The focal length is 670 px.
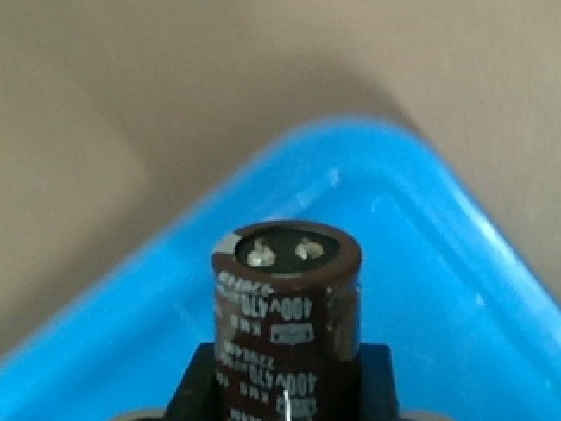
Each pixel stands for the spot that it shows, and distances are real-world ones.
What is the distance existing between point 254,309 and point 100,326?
11.9cm

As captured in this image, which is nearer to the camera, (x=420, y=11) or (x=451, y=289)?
(x=420, y=11)

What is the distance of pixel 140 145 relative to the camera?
244mm

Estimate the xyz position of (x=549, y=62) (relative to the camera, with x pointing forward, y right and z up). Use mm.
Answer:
(212, 89, 49)

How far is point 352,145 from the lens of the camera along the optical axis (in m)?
0.198

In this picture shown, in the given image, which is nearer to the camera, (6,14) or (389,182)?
(389,182)

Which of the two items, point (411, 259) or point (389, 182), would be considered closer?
point (389, 182)

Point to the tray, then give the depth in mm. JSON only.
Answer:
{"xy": [499, 320], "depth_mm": 234}

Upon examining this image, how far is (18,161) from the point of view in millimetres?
253

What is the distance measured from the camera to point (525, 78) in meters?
0.214

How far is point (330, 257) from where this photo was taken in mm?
136

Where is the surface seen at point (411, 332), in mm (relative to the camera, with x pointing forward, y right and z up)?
(247, 48, -44)

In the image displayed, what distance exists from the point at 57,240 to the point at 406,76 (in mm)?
144

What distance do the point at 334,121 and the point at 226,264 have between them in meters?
0.111

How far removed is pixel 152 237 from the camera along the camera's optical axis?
25.5cm

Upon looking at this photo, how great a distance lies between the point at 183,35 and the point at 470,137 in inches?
4.10

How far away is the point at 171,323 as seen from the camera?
0.853 ft

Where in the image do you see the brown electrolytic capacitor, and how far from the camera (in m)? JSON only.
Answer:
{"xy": [280, 378], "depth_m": 0.131}

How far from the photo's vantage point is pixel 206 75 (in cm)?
23.1
